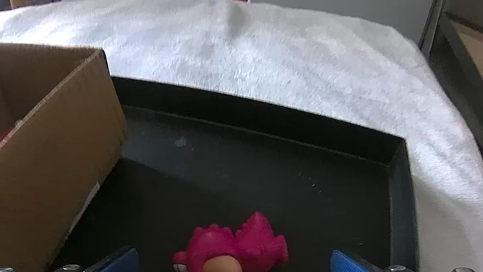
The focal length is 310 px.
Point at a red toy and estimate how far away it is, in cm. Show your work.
Pixel: (219, 258)
Opposite edges: (175, 270), (285, 241)
Size in the image = sqrt((285 - 175)**2 + (270 - 241)**2) = 114 px
Actual size ~ 6.5 cm
Depth = focal length * actual size / size in the image = 310 * 6.5 / 114 = 17.7 cm
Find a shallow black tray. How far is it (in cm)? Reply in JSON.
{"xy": [205, 158], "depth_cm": 25.4}
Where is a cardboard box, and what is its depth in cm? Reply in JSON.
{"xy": [12, 216], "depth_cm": 13.1}
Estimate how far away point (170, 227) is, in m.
0.210
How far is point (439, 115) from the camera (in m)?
0.321
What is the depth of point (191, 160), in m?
0.253
